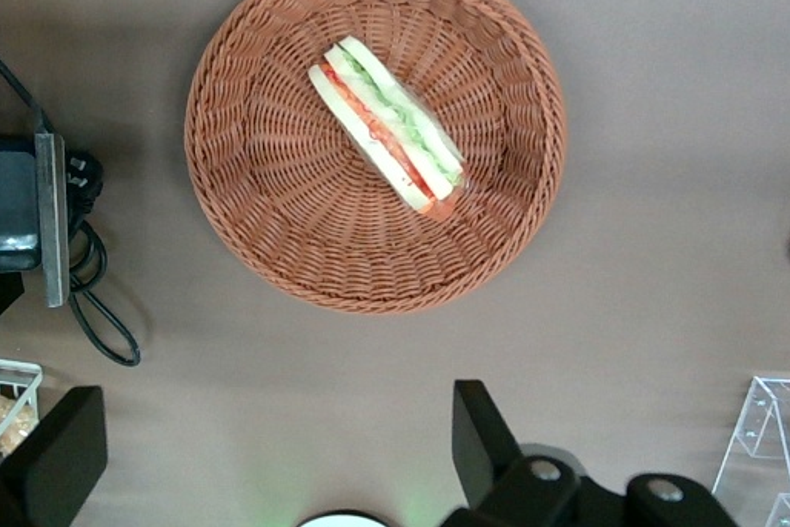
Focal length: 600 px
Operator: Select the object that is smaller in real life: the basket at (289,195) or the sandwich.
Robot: sandwich
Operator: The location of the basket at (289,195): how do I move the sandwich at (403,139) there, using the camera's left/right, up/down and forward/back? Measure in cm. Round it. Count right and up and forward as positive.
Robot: -9, -4, 12
